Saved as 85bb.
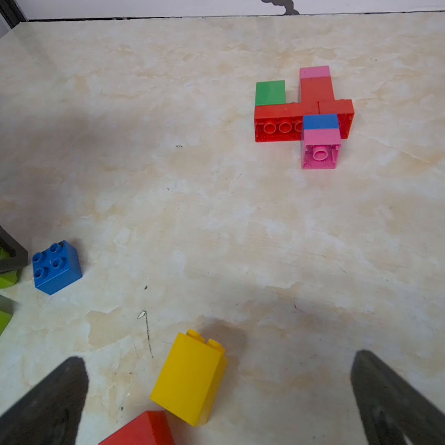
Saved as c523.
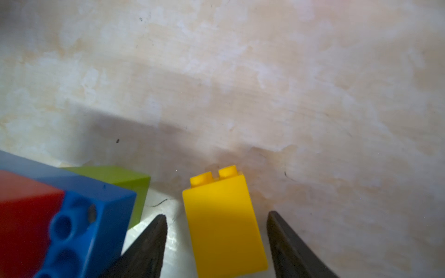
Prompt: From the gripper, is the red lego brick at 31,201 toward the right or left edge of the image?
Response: left

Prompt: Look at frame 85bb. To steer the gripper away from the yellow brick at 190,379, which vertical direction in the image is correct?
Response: up

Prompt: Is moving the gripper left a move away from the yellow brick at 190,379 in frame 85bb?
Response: Nope

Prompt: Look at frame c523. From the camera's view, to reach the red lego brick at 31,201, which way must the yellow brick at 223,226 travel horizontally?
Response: left

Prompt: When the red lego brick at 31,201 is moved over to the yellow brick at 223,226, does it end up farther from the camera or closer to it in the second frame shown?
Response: farther

